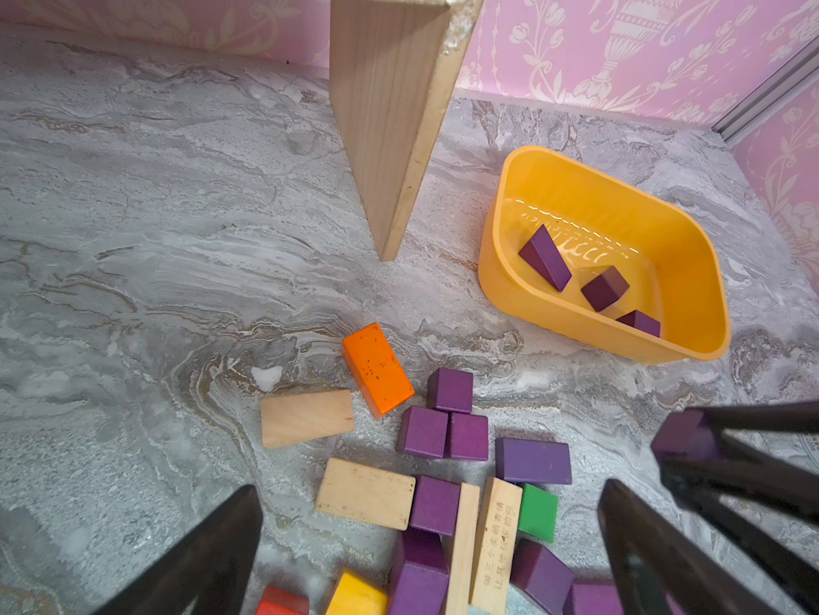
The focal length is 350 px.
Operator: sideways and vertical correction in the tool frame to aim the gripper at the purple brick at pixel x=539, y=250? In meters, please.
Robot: To line the gripper up with the purple brick at pixel x=539, y=250 in its own frame, it should move 0.110 meters to the right and 0.027 meters down.
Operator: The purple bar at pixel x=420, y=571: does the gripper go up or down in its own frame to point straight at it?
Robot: In the end effector's frame, pointing straight at the purple bar at pixel x=420, y=571 requires the gripper to move down.
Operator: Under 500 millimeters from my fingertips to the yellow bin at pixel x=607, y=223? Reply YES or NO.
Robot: YES
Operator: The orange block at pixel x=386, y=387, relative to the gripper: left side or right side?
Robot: From what I can see, left.
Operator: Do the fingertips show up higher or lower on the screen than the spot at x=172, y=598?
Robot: The fingertips are higher in the picture.
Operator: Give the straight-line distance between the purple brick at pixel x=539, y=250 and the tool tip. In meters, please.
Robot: Around 0.294 meters, I'd say.
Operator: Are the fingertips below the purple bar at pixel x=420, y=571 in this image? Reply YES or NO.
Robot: NO.
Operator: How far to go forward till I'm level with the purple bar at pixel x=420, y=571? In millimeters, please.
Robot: Roughly 55 millimeters ahead of the tips.
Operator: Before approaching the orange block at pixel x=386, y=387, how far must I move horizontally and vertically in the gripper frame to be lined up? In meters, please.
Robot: Move 0.033 meters to the left and 0.077 meters down.
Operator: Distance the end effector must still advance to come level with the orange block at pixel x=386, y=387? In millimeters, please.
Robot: 135 millimeters from the fingertips.
